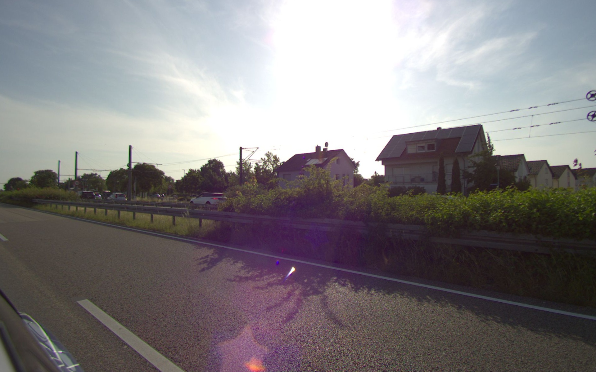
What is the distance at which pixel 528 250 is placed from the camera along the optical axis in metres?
4.85

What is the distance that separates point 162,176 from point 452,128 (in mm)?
65867

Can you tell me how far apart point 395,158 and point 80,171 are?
244ft

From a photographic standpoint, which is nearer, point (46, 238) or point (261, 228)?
point (261, 228)

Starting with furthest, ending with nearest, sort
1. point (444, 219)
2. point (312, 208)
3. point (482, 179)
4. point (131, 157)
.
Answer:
point (131, 157) > point (482, 179) > point (312, 208) > point (444, 219)

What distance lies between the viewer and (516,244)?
4.83 meters

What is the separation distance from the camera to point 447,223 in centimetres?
542

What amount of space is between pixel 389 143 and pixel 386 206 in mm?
41389

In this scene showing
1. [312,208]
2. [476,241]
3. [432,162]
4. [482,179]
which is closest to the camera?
[476,241]

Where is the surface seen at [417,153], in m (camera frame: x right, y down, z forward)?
(16.15, -3.99, 40.37)

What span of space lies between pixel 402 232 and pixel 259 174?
242 ft

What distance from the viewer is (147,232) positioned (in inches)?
445

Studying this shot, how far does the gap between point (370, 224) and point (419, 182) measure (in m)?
36.4

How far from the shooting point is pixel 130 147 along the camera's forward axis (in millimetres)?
56225

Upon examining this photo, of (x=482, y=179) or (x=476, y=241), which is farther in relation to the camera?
(x=482, y=179)

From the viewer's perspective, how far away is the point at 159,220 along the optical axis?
47.0 feet

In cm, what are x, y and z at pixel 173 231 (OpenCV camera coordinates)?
(-430, 163, 1115)

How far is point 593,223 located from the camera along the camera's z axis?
424 centimetres

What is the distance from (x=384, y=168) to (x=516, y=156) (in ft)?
132

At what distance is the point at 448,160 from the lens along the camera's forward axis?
37.8 meters

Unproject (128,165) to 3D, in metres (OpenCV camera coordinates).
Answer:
(-29.73, -3.51, 55.89)

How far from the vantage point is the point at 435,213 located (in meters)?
5.64

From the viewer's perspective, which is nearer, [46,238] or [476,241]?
[476,241]
